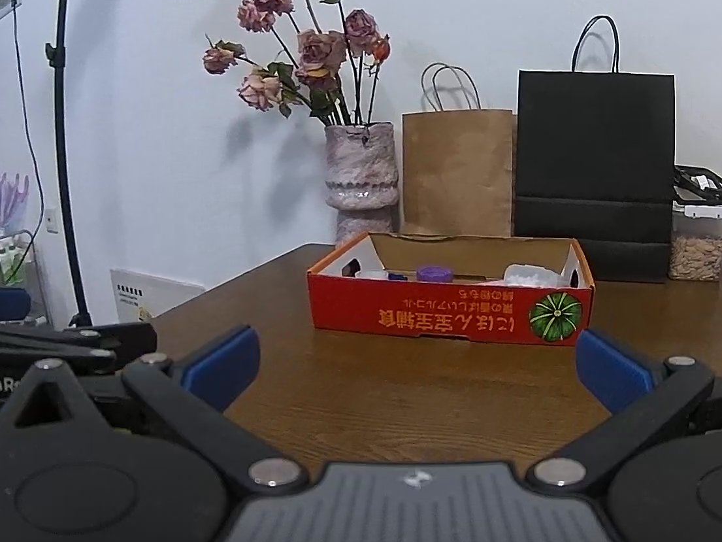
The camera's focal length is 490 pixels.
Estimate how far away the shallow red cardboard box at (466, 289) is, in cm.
56.2
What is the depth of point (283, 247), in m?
1.06
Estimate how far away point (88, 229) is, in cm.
130.4
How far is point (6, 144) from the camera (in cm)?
142.3
